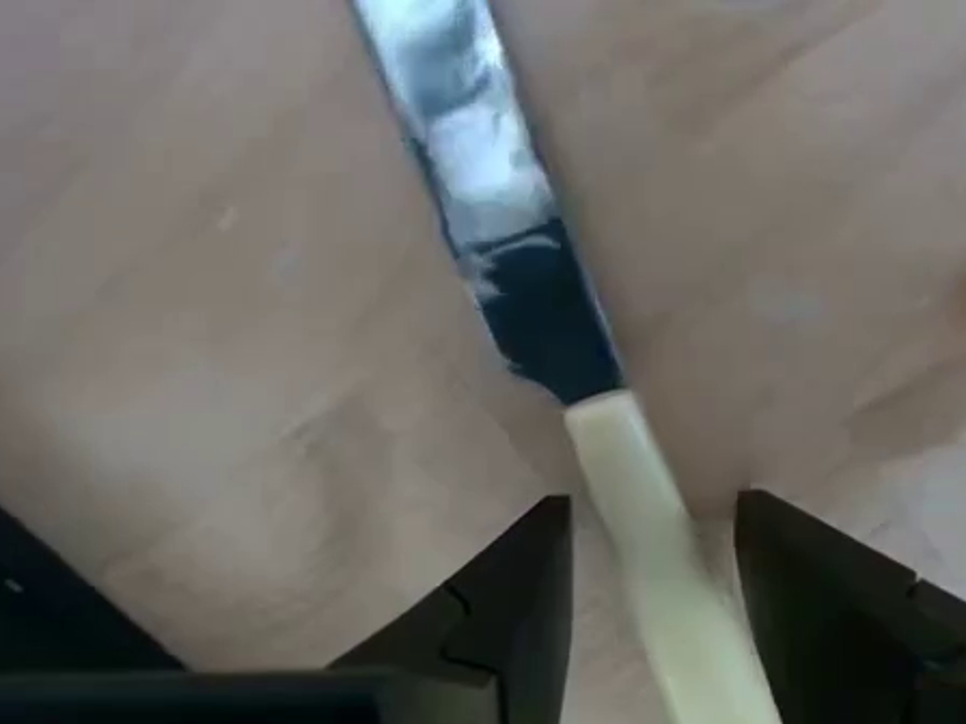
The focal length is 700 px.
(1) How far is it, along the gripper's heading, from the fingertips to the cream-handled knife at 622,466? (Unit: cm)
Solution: Around 0.7 cm
